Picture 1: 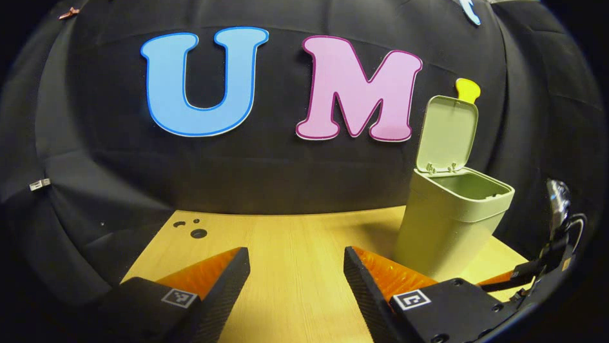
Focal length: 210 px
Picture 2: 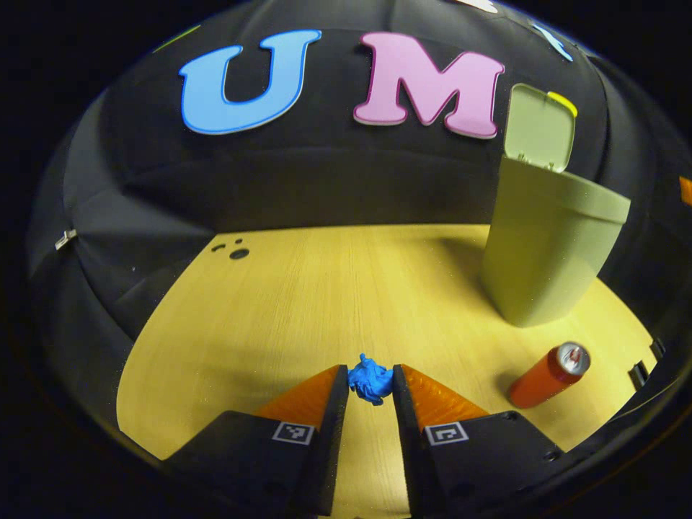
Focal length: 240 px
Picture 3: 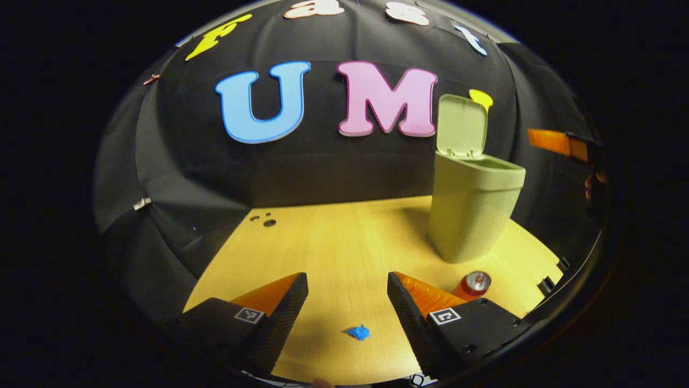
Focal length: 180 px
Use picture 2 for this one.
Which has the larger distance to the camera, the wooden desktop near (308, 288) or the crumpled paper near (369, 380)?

The wooden desktop

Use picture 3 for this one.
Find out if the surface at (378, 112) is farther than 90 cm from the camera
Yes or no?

No

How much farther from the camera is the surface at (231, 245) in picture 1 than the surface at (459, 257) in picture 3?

16.8 cm

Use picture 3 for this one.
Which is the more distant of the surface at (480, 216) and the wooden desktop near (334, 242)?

The wooden desktop near (334, 242)

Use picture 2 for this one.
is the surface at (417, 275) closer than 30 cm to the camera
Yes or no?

No

